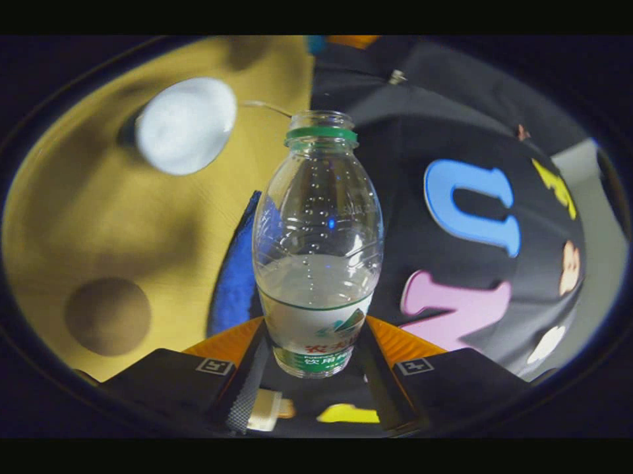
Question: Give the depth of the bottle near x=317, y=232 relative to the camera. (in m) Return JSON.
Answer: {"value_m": 0.086}

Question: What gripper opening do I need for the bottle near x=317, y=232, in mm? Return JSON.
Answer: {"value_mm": 61}

